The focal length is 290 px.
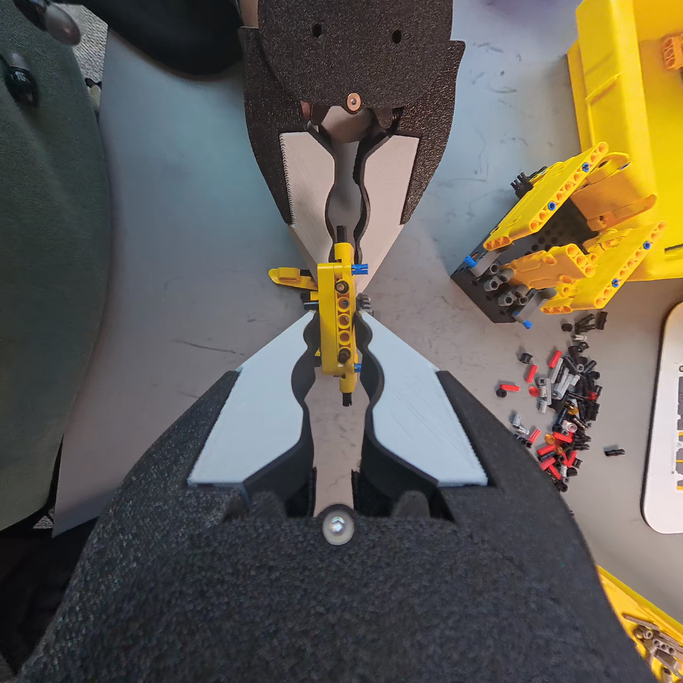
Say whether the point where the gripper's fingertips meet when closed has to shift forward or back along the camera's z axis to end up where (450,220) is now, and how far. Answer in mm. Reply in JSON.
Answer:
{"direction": "forward", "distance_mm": 81}

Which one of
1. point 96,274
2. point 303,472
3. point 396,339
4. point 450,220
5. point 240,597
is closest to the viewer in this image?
point 240,597

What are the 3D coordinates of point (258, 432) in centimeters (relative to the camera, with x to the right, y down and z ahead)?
(-2.1, 2.3, 7.4)

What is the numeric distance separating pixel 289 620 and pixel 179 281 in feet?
0.700

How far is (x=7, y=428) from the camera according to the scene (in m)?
0.163

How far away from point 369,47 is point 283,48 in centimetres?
3.3

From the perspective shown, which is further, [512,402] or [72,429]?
[512,402]

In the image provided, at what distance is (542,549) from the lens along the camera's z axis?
0.052 metres

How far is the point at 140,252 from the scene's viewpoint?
0.200 m

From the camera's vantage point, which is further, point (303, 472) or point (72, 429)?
point (72, 429)

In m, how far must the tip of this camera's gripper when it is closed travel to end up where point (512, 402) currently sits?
0.192

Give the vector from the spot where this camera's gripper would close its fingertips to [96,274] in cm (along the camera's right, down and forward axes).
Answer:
(-15.9, -2.9, 3.3)

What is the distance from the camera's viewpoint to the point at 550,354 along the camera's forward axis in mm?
254

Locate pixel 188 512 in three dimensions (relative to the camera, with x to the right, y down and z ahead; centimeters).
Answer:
(-3.1, 3.4, 5.7)

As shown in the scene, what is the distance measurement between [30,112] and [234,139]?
10.5 cm

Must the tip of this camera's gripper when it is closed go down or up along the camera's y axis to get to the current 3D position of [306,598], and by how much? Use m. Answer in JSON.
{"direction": "down", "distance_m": 0.053}

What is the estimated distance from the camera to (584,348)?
0.825 feet

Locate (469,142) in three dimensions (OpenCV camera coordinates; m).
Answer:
(0.104, -0.161, 0.232)

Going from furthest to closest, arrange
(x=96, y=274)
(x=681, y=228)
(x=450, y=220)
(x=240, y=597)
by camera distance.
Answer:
1. (x=681, y=228)
2. (x=450, y=220)
3. (x=96, y=274)
4. (x=240, y=597)

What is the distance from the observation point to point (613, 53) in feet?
0.637

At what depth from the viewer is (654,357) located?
27.1cm

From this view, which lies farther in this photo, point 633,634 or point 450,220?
point 633,634

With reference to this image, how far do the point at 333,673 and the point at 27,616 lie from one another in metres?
0.280

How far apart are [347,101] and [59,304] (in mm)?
192

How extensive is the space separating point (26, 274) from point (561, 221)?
13.56 inches

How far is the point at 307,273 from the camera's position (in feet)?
0.696

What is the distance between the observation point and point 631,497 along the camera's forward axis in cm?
27.6
